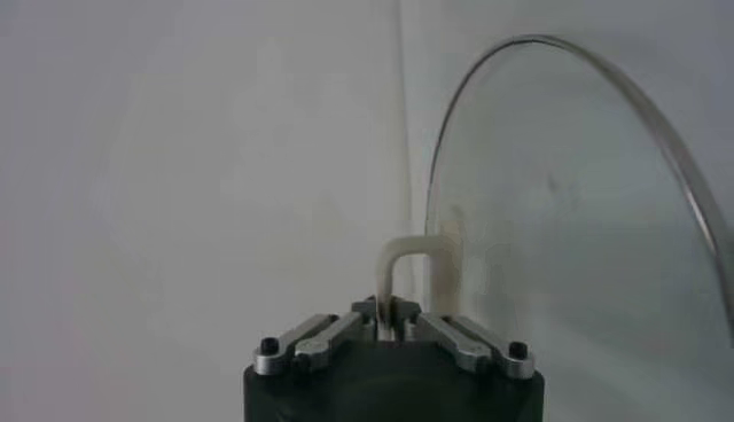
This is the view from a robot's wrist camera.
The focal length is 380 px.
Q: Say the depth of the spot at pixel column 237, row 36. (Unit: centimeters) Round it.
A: 42
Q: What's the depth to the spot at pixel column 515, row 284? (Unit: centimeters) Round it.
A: 24
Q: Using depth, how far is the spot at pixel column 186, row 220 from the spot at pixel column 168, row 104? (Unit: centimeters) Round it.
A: 13
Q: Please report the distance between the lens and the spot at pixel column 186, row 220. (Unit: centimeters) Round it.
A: 42
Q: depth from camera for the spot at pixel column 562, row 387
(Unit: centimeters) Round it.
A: 20
